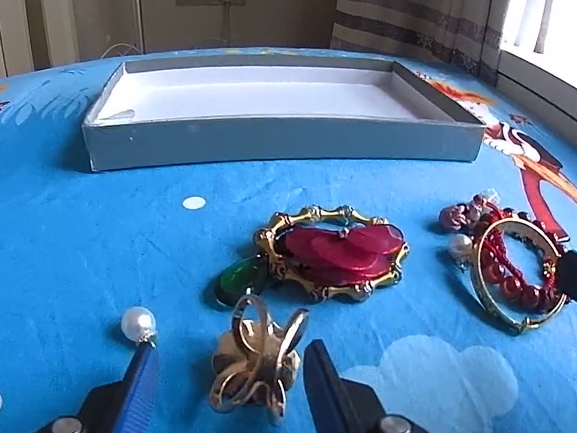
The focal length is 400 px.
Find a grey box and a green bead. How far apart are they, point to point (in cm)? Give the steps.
Grey box: pixel (424, 123), depth ≈ 24.1 cm
Green bead: pixel (249, 274), depth ≈ 17.1 cm
Difference in the image plane ≈ 16.0 cm
Depth difference = 24.1 − 17.1 = 7.0 cm
Straight-line distance = √(difference in the image plane² + depth difference²) = √(16.0² + 7.0²) = 17.5 cm
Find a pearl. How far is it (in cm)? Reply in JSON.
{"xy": [138, 326], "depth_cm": 14.6}
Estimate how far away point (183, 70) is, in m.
0.360
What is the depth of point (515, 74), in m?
0.412
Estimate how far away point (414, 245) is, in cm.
19.5
